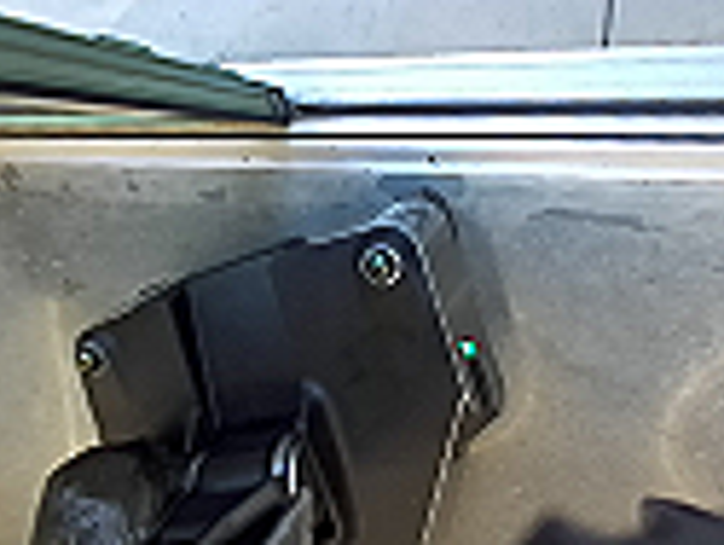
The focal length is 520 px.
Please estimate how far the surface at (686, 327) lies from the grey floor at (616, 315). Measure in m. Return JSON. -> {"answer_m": 0.108}
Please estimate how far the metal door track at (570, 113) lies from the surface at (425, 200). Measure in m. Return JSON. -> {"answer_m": 0.273}
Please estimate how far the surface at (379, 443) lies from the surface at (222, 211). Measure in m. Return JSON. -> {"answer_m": 0.579}
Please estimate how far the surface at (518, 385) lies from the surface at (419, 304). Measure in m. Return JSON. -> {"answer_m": 0.381}
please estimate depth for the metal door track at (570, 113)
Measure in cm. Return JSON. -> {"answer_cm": 82.6}
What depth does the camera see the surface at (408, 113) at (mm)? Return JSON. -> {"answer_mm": 910}
